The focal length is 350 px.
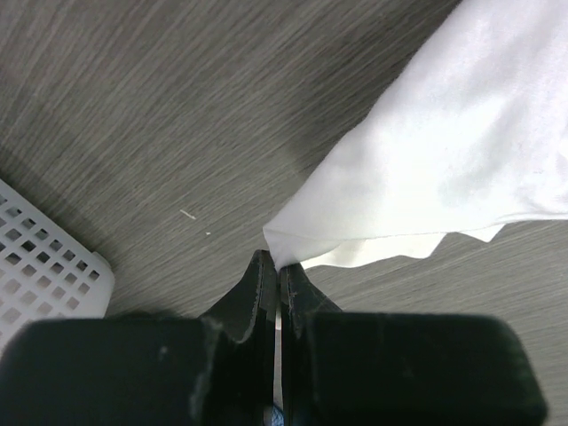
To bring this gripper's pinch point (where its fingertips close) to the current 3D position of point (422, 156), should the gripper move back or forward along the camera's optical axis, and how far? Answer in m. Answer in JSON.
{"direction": "back", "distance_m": 0.023}

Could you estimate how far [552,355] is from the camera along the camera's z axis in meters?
0.233

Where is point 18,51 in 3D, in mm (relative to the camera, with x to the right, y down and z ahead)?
(-137, -84, 178)

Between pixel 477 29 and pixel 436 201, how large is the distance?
6.2 centimetres

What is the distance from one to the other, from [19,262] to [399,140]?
0.713 ft

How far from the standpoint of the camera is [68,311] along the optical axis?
209mm

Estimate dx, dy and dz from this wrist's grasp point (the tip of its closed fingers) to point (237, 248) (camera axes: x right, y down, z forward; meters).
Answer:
(-0.028, 0.004, 0.081)

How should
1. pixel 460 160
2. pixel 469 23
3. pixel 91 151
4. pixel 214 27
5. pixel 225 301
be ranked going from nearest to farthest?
pixel 225 301, pixel 469 23, pixel 460 160, pixel 214 27, pixel 91 151

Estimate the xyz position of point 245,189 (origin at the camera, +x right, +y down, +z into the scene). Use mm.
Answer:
(-23, -15, 201)

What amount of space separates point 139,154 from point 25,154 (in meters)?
0.081

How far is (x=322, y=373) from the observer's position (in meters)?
0.031

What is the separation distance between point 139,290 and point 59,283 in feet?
0.233

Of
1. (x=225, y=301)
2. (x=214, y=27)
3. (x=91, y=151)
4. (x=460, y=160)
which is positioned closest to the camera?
(x=225, y=301)

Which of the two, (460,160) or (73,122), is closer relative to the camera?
(460,160)

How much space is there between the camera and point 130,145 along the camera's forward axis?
0.651ft

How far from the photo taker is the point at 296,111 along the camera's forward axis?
0.554 ft

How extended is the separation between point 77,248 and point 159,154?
102 millimetres

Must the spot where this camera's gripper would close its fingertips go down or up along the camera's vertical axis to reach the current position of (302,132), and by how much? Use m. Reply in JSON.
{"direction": "up", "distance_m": 0.059}

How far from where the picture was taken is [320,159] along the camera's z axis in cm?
18.1

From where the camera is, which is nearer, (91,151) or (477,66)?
(477,66)

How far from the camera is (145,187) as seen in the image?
0.704 ft

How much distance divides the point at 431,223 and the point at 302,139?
0.074 meters

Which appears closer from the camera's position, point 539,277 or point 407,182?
point 407,182

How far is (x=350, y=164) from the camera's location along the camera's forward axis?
0.409 ft

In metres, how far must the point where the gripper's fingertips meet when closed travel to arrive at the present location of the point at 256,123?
0.071

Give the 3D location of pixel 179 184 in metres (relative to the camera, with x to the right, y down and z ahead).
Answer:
(-0.063, -0.018, 0.208)

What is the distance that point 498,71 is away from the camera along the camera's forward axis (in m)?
0.114
